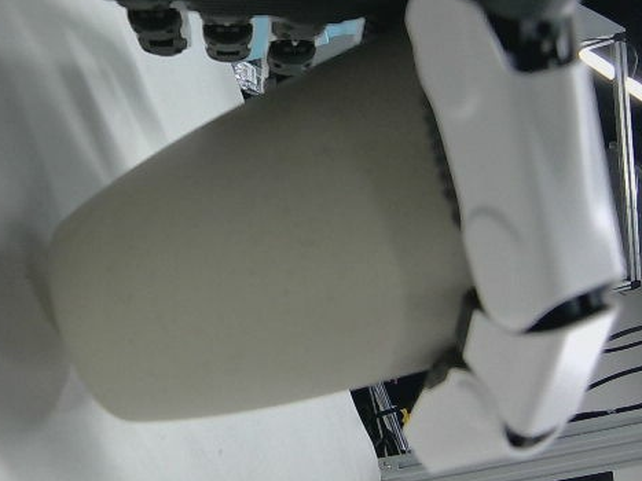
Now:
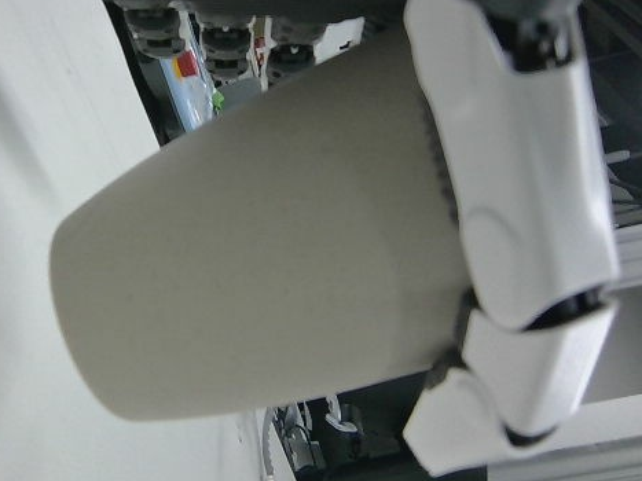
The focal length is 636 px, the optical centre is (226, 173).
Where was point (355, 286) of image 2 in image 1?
moved
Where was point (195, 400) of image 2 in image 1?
moved
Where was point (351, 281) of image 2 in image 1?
moved
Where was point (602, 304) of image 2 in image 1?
on the gripper
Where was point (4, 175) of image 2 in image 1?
hidden
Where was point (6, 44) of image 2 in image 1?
hidden
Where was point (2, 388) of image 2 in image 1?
out of view
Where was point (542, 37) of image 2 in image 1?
on the gripper
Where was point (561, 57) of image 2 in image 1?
on the gripper
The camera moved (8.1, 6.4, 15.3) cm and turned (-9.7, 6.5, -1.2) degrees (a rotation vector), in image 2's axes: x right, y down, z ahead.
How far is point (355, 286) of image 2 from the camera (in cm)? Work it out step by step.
In image 1: it moved, so can't triangulate
Depth by eye ≈ 10.7 cm
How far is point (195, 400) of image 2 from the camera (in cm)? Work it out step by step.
In image 1: it moved, so can't triangulate
Depth by eye ≈ 12.6 cm
